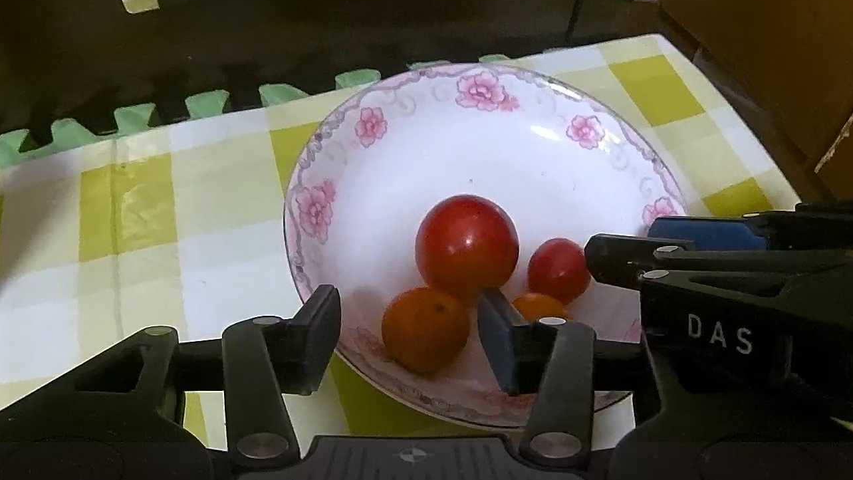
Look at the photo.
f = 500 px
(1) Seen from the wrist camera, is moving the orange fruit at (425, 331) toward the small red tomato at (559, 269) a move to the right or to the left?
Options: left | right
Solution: right
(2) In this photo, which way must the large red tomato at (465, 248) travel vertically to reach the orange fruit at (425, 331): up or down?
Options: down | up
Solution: down
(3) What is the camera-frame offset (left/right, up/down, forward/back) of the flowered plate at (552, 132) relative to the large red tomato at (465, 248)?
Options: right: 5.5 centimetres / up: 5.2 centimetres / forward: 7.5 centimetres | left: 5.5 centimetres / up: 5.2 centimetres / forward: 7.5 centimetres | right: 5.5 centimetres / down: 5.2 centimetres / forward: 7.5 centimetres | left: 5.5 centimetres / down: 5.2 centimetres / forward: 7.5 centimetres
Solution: right: 5.5 centimetres / up: 5.2 centimetres / forward: 7.5 centimetres
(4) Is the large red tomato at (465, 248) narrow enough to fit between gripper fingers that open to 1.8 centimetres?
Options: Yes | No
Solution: No
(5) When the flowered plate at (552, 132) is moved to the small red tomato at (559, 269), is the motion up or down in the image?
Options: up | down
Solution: down
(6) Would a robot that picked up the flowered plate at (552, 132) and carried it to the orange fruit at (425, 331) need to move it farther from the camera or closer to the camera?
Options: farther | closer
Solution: closer
